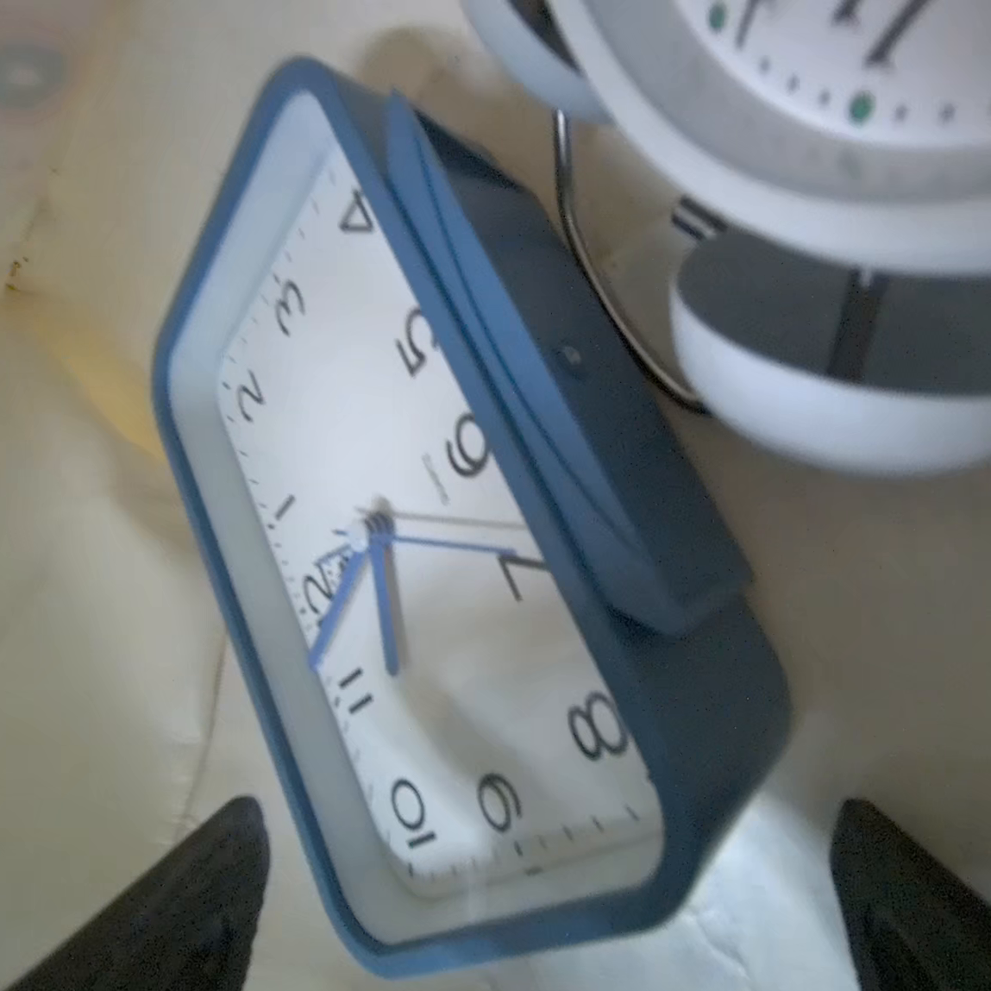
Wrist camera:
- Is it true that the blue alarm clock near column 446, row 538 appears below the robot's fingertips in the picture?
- no
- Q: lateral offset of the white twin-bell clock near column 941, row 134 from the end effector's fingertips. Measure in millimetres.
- 34 mm right
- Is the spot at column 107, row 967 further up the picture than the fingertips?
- no
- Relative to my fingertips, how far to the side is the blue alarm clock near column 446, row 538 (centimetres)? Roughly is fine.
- 2 cm left
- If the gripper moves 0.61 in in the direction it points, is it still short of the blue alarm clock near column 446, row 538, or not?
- yes
